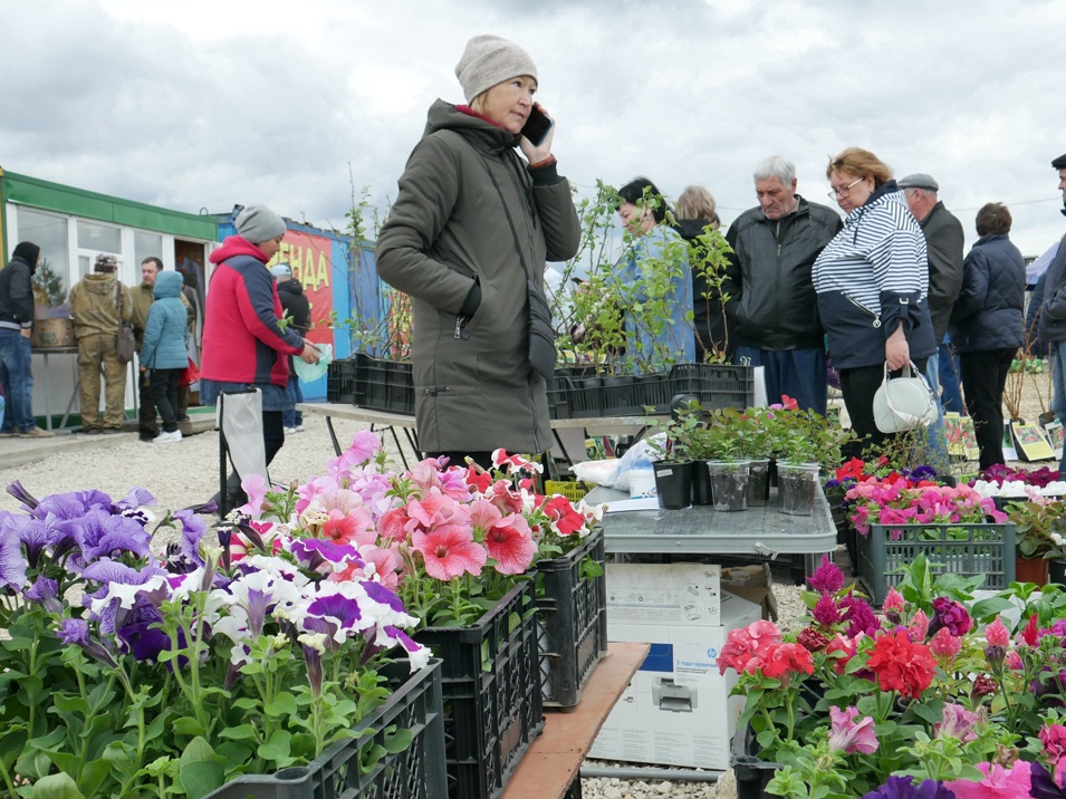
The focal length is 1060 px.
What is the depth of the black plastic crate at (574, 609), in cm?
168.3
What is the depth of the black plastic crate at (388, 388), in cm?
500.6
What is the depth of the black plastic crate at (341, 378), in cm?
547.3
